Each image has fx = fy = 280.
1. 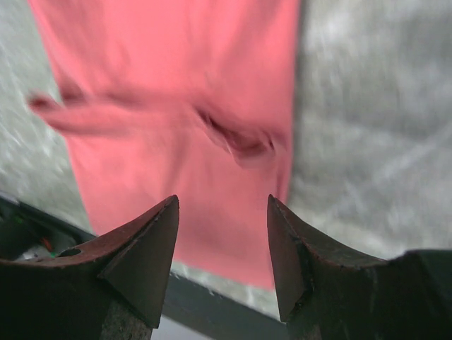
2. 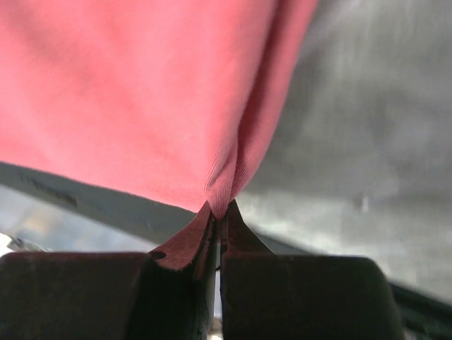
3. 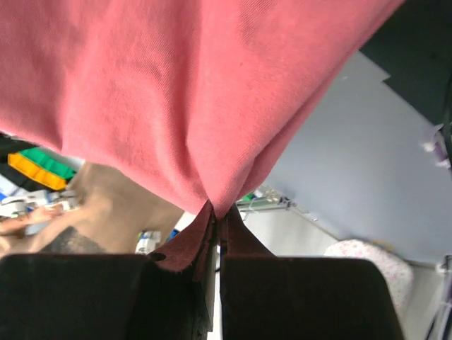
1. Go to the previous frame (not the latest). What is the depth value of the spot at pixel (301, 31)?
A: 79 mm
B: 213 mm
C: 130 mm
A: 79 mm
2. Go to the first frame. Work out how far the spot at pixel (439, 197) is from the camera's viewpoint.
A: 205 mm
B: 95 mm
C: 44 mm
A: 205 mm
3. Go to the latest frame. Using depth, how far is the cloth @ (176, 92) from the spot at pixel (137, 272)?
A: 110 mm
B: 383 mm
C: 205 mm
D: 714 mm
A: 110 mm
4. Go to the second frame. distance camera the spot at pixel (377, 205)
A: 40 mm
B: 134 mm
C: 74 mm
B: 134 mm
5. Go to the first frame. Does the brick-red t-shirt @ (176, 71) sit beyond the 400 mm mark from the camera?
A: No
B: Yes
A: No
